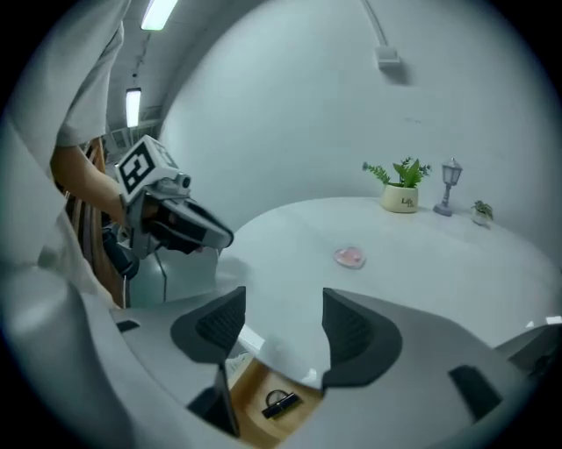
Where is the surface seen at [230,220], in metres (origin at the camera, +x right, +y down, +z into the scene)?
(-0.549, -0.039, 1.298)

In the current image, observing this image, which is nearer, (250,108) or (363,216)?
(363,216)

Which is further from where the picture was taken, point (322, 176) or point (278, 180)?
point (278, 180)

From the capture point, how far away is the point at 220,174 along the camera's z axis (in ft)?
3.614

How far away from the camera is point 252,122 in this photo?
2.290ft

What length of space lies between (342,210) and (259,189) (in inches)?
25.05

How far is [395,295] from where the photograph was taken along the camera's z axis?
5.18 inches

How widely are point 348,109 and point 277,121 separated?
0.371 meters

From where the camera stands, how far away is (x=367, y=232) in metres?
0.272

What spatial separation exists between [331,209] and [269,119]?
63.0 centimetres

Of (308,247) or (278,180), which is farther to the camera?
(278,180)

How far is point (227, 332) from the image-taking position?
0.209 feet

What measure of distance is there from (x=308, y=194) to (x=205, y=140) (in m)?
1.173

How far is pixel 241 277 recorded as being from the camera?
202 mm

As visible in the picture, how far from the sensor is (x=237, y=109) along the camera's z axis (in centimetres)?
71.1

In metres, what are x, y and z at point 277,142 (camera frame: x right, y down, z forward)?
(-0.041, -0.456, 0.670)

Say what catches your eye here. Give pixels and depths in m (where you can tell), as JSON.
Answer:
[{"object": "open drawer", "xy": [250, 397]}, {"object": "pink compact", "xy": [349, 256], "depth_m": 0.212}]

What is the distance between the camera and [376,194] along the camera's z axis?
0.498 meters
